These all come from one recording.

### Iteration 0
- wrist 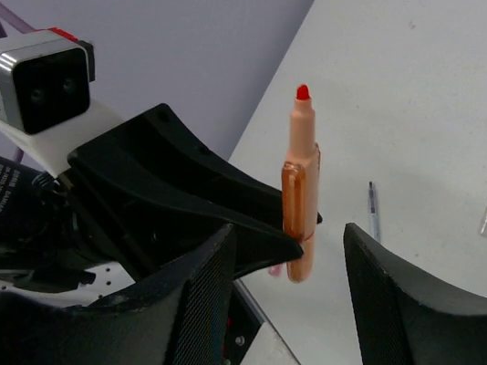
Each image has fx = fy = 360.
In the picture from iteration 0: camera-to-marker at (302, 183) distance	15 cm

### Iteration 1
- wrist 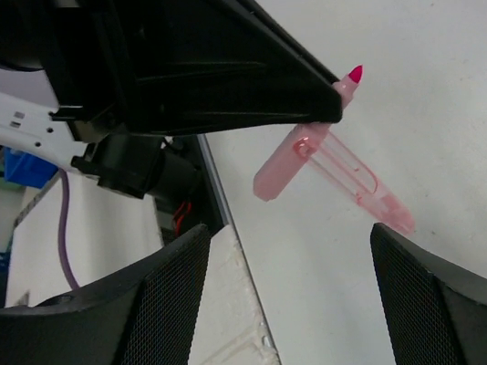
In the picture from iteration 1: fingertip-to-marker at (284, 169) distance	3 cm
